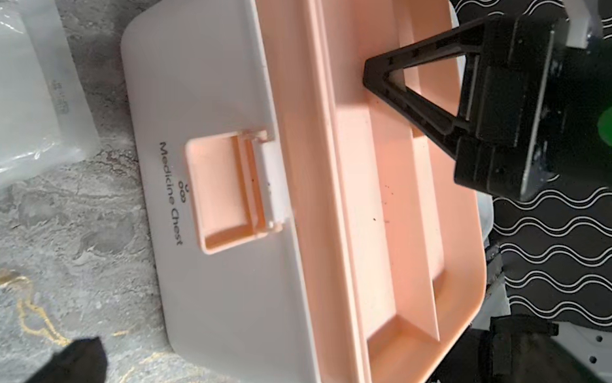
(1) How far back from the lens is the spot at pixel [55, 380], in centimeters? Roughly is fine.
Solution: 9 centimeters
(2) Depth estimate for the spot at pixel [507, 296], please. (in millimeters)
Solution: 790 millimeters
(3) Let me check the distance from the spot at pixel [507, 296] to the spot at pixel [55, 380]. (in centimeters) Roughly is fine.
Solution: 82 centimeters
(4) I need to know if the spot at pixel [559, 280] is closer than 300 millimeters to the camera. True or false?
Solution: false
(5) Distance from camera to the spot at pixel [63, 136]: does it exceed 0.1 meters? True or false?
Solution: true
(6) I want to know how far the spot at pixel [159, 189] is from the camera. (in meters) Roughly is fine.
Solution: 0.26 meters
